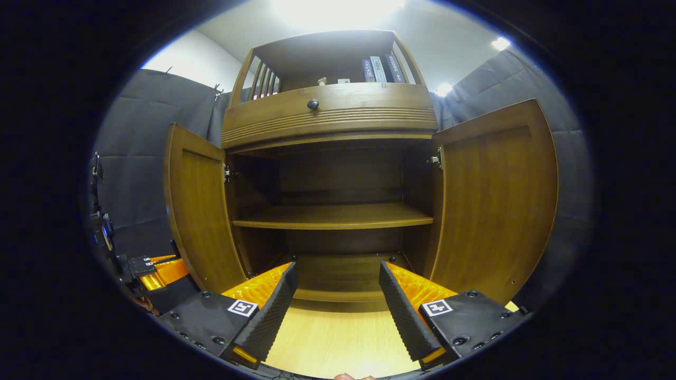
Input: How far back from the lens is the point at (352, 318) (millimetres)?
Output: Around 432 millimetres.
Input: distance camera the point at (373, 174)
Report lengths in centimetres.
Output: 71.7 centimetres from the camera.
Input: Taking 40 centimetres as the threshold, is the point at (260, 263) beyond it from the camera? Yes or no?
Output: Yes
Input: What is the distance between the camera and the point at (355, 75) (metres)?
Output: It's about 0.645 metres away.
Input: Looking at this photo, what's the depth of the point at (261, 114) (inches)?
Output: About 13.9 inches.
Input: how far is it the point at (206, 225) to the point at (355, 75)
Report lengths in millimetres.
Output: That's roughly 914 millimetres.
